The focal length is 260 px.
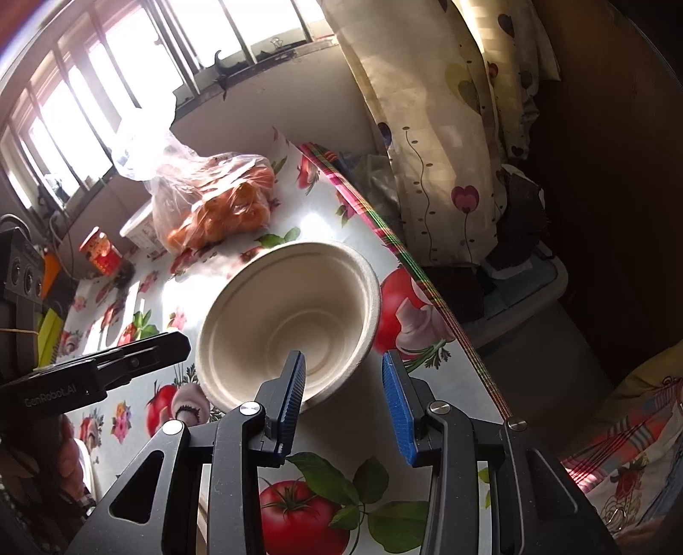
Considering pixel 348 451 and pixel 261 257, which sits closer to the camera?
pixel 348 451

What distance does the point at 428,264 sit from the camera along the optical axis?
426 millimetres

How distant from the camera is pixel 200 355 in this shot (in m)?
0.16

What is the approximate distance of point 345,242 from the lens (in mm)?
243

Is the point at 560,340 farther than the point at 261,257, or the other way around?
the point at 560,340

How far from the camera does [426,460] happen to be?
0.208 feet

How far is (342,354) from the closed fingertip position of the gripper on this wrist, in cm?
4.8

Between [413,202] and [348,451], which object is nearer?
[348,451]

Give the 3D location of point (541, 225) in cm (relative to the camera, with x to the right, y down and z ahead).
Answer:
(42.1, -13.5, 42.2)

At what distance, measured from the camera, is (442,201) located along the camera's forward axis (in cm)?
35.0

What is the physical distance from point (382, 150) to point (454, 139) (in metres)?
0.32

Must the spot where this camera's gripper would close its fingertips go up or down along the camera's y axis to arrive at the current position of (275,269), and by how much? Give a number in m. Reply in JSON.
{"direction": "up", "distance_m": 0.052}

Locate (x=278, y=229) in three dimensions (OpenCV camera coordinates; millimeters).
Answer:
(-78, -76, 314)

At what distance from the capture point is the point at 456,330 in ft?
0.50

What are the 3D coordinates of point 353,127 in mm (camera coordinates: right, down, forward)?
(28, -382, 531)

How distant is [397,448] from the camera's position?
0.430 feet

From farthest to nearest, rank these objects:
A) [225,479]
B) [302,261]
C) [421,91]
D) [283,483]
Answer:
[421,91]
[302,261]
[283,483]
[225,479]

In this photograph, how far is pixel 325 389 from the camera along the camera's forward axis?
0.12 m

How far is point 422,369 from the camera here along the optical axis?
0.15 metres

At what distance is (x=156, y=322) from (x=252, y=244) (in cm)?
17.1

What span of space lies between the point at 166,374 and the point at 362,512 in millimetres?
234

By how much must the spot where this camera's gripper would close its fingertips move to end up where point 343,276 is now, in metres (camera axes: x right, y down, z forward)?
(0.000, -0.045, 0.047)

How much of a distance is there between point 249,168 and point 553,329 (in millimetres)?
990

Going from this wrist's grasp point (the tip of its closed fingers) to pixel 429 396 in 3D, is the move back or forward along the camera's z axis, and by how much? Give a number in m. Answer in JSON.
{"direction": "back", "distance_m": 0.043}

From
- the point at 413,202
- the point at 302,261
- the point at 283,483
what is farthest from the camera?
the point at 413,202

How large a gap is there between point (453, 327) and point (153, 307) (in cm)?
38.2

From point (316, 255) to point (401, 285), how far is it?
0.07 metres
